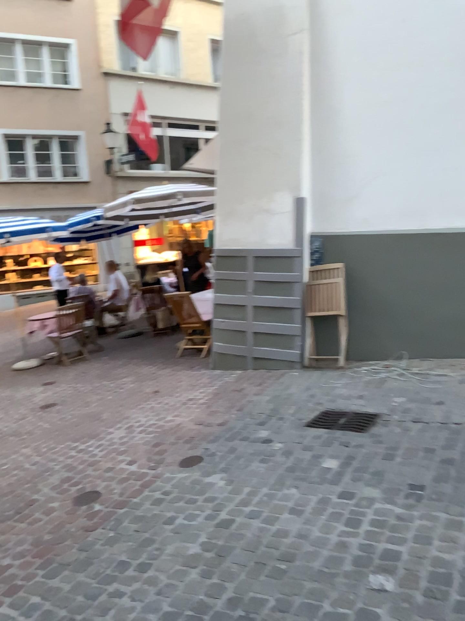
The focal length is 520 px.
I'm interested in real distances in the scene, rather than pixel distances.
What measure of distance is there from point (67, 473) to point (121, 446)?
0.46m

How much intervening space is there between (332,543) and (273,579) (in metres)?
0.34

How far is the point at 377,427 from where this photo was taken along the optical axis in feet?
11.8

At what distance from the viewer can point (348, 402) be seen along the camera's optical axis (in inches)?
165

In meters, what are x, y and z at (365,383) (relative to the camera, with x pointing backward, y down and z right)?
(-4.58, 0.70, 1.19)

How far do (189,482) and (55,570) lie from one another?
925 millimetres

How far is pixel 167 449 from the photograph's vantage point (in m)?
3.80

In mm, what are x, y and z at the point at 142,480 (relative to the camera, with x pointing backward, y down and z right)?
(-3334, 1138, -572)

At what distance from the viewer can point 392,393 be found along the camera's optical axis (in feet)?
13.9

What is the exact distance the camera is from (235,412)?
4.34m

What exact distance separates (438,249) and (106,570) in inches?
151

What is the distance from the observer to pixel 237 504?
283 cm

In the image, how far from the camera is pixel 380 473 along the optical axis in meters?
2.93

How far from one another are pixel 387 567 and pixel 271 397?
8.08ft

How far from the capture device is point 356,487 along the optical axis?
2.81 meters

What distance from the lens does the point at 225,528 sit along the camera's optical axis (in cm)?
261

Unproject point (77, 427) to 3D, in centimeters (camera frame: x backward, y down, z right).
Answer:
(-460, 110, -137)
